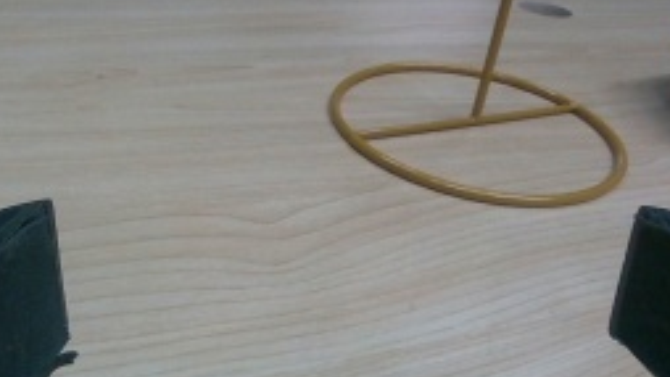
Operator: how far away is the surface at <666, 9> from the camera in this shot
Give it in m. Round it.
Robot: 0.62
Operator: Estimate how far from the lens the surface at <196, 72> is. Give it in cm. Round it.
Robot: 35
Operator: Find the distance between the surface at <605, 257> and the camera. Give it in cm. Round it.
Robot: 24
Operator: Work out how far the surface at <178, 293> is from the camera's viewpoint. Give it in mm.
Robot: 191
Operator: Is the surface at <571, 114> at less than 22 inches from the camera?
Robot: yes
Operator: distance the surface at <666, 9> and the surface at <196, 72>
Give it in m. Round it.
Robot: 0.52
